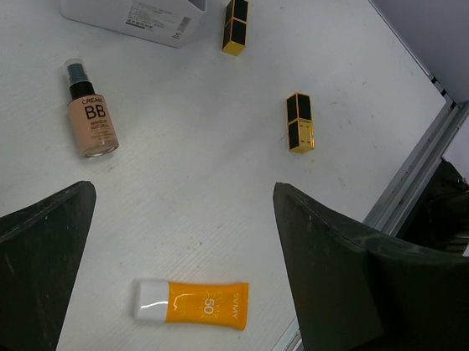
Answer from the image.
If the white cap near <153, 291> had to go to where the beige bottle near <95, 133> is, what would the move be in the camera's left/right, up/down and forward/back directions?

5 centimeters left, 14 centimeters up, 0 centimeters forward

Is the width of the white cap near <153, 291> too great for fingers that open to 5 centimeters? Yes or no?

No

